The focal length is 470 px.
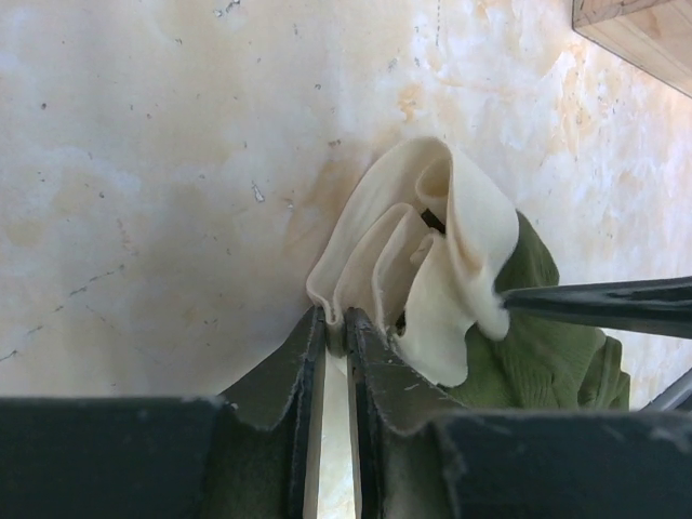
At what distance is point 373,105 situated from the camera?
0.531ft

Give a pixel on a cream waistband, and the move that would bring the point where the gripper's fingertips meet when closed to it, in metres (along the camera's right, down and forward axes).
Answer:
(441,249), offset (0.032, -0.022, -0.009)

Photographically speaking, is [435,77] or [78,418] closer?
[78,418]

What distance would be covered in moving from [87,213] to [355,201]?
0.262 feet

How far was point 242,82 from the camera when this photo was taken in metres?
0.130

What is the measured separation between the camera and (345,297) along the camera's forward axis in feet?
0.488

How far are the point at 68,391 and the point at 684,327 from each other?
0.143 metres

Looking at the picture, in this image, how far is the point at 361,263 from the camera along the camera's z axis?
0.150 metres

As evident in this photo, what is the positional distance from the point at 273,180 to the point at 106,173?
46 mm

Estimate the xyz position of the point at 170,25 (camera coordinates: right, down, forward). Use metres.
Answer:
(-0.045, -0.059, 0.116)

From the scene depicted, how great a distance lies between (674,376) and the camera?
0.404 meters

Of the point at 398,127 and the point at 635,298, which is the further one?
the point at 398,127

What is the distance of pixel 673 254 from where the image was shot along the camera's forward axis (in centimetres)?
37.3

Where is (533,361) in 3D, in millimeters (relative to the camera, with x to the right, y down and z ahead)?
(66, 36, 167)

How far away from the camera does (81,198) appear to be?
10.7 cm

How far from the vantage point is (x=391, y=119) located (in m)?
0.168

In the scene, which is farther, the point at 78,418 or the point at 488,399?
the point at 488,399

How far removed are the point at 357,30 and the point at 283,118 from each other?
43 millimetres
